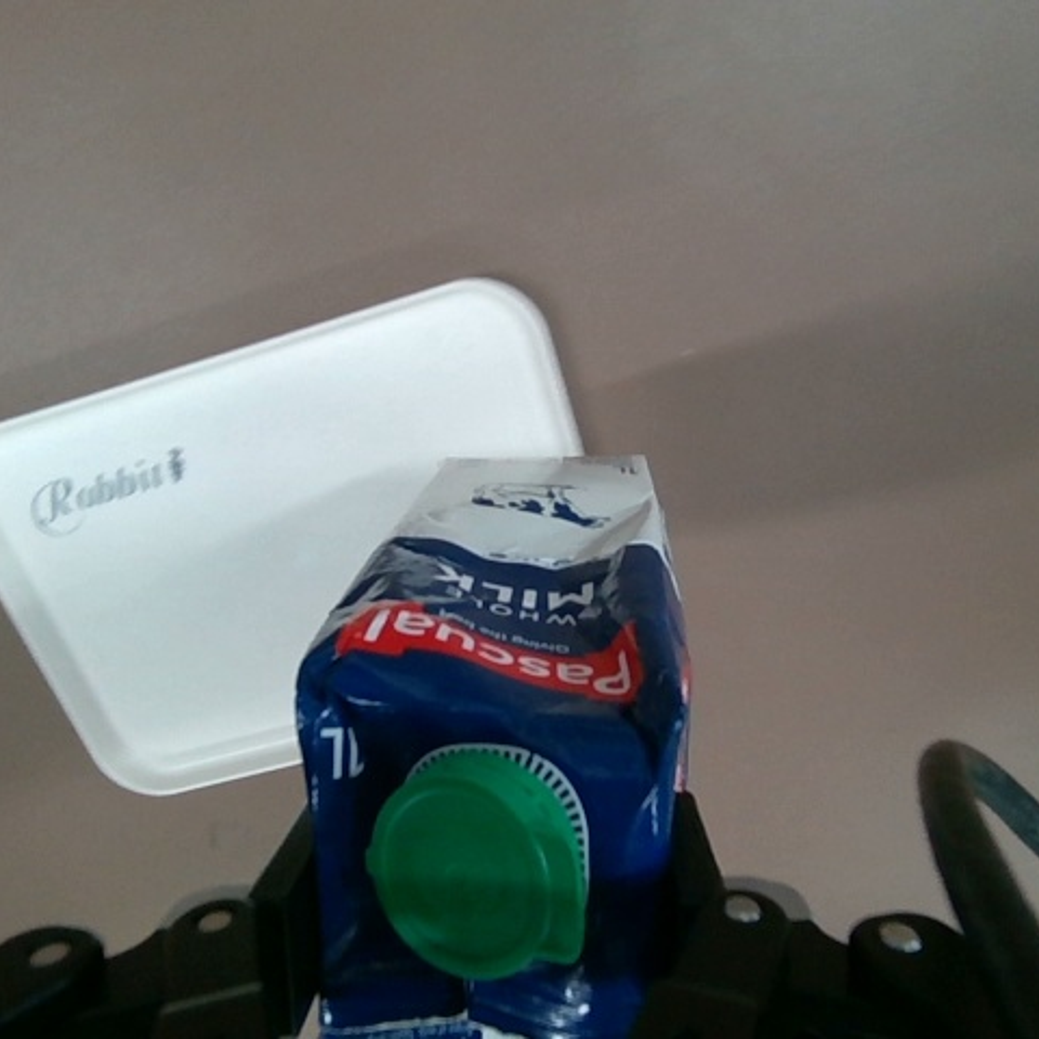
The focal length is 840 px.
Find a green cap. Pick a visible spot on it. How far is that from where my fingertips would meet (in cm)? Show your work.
Where the fingertips would meet: at (499, 827), depth ≈ 16.4 cm
Green cap: at (481, 875), depth ≈ 12.3 cm
Forward = object depth - fingertip depth = 12.3 - 16.4 = -4.1 cm
Right of the fingertips ≈ 0.0 cm
Down from the fingertips ≈ -0.8 cm
Straight-line distance = sqrt(forward^2 + right^2 + down^2) = sqrt((-4.1)^2 + 0.0^2 + (-0.8)^2) = 4.2 cm
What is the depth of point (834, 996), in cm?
10.2
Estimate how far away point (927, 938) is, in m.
0.103
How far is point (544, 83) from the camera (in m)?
0.351
